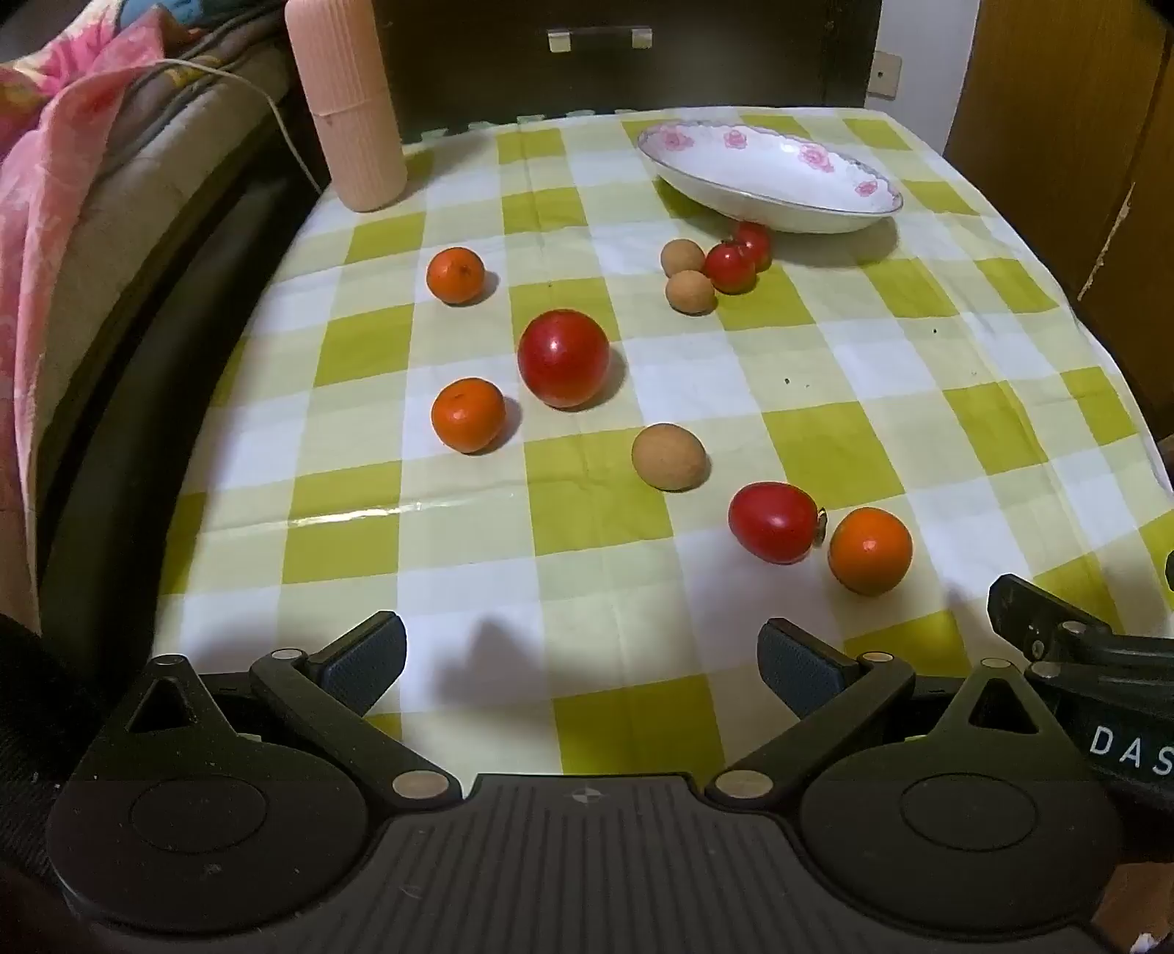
The physical width of the red fruit located at (x=564, y=352) comes out to 39 mm.
Measured from the camera, the closer of the green checked cloth located at (x=907, y=365) and the white floral plate located at (x=776, y=180) is the green checked cloth.
The pink ribbed cylinder located at (x=348, y=64) has a depth from the camera of 247 mm.
The depth of the red fruit located at (x=564, y=352) is 223 mm.
